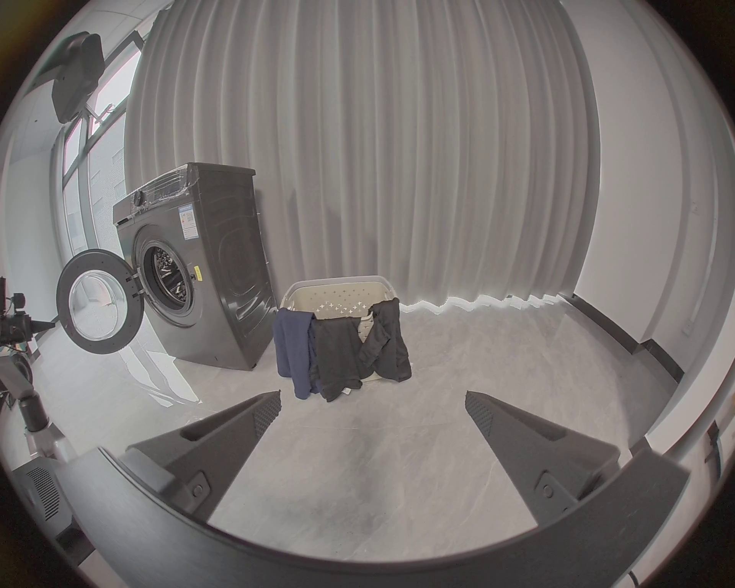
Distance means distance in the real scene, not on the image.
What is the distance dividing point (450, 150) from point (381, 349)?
3.285 ft

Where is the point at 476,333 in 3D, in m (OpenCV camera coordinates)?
(0.591, 0.216, 1.001)

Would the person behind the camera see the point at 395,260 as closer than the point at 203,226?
No

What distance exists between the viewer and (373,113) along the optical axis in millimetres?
756

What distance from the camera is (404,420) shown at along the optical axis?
60.3 cm

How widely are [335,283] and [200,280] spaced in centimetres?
51.3

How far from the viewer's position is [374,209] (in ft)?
3.223

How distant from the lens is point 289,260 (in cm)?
116.5

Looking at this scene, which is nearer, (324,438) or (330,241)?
(324,438)

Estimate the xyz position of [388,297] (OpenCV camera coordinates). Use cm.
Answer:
(7.6, 1.2, 73.6)

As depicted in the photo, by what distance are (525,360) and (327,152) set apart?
1.435 meters

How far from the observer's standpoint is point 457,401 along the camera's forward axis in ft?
2.134

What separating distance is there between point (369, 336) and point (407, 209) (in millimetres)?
737

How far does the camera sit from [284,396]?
690 mm

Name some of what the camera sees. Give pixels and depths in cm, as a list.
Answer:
- basket [338, 295]: 83.0 cm

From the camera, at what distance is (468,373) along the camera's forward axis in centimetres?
76.7

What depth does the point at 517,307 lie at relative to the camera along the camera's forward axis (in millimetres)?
1214

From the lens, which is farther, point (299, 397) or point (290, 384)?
point (290, 384)
